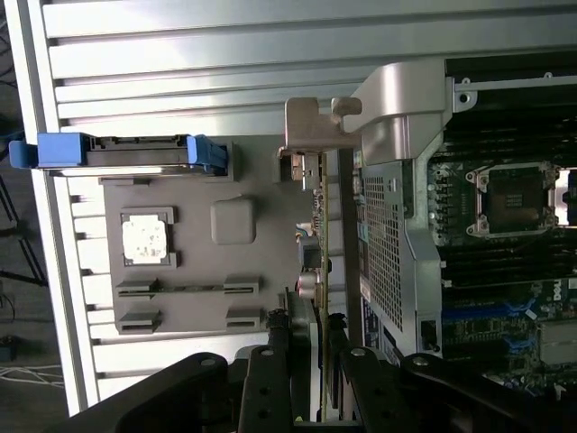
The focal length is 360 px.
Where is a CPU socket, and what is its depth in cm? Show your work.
Location: (514, 193)
Endpoints: (475, 200), (554, 199)
Apparent size = √((554 - 475)² + (200 - 199)²) = 79 px
True size ≈ 8.2 cm
Depth = focal length · true size / apparent size = 360 · 8.2 / 79 = 37.4 cm
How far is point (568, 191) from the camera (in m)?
0.360
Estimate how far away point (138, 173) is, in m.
0.226
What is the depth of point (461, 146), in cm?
35.7
